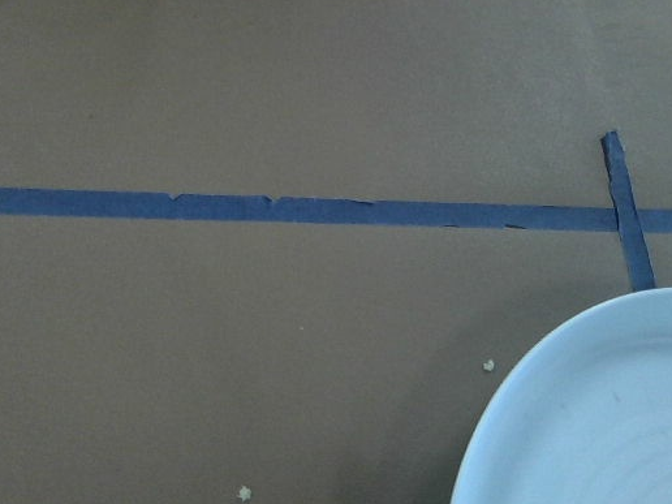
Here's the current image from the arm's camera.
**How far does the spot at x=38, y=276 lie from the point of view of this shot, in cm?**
about 19.1 cm

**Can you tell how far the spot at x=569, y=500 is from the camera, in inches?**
about 6.9 in

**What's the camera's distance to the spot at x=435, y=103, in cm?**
about 23.6 cm

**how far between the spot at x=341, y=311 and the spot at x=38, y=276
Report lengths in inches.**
about 3.7 in

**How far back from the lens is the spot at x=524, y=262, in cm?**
about 21.4 cm

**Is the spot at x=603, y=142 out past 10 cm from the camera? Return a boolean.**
true

